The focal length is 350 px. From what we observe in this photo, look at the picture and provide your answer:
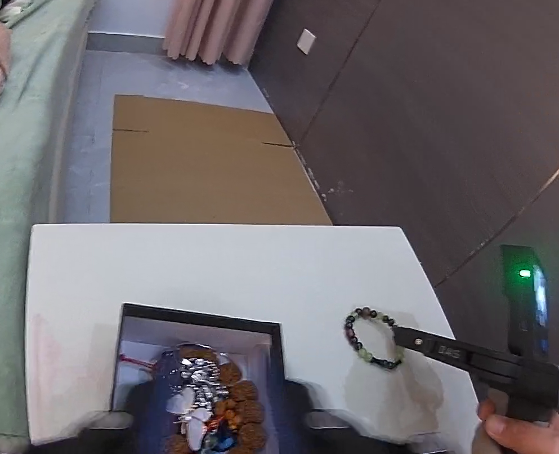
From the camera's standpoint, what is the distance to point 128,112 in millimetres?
1127

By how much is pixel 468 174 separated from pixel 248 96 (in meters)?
1.109

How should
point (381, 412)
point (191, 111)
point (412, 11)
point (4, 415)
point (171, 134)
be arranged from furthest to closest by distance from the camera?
point (191, 111) → point (171, 134) → point (412, 11) → point (381, 412) → point (4, 415)

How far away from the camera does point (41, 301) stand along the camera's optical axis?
0.211 meters

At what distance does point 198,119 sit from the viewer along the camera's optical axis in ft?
4.119

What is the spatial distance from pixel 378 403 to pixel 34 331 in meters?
0.302

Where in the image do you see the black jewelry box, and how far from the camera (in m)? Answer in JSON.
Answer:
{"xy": [199, 409], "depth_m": 0.190}

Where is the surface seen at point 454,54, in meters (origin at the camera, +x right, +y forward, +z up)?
(0.465, 0.730, 0.448)

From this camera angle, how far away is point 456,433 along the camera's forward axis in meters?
0.296

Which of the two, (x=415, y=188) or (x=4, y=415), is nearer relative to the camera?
(x=4, y=415)

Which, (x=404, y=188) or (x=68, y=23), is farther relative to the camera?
(x=404, y=188)

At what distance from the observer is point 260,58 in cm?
160.8

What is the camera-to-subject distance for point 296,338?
29.3cm

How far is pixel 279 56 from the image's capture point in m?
1.458

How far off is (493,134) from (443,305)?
0.420 metres

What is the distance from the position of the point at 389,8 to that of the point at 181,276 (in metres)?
1.054

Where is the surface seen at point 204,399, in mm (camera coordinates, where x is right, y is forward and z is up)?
(-45, 197, -109)

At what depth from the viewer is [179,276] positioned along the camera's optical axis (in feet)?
0.926
